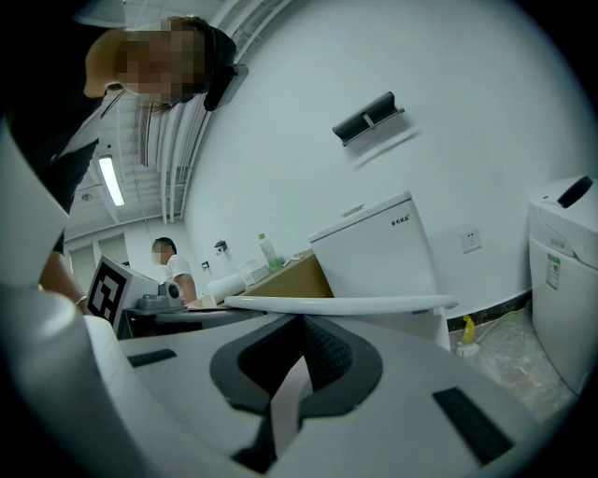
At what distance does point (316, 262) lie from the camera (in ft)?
1.817

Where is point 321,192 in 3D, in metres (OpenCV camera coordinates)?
(0.108, -0.241, 0.695)

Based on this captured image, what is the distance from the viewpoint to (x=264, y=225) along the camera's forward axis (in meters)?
1.033

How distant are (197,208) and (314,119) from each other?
7.485ft

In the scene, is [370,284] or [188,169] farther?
[188,169]

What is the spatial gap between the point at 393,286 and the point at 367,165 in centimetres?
48.8

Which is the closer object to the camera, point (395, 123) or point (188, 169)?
point (395, 123)

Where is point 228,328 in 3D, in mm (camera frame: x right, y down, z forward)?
(-42, 51, 69)

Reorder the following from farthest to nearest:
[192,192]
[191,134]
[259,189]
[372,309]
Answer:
[192,192]
[191,134]
[259,189]
[372,309]

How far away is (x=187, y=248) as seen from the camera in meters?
2.864

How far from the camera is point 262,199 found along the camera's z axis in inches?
38.81

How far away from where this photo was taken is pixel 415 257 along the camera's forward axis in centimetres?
30.7

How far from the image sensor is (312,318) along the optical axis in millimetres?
92

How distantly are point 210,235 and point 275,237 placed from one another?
1.422 metres

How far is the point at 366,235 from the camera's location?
1.242 feet

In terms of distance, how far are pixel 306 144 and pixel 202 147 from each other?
1814 mm

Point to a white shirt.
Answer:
[168,265]

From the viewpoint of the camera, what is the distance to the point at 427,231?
0.449 m
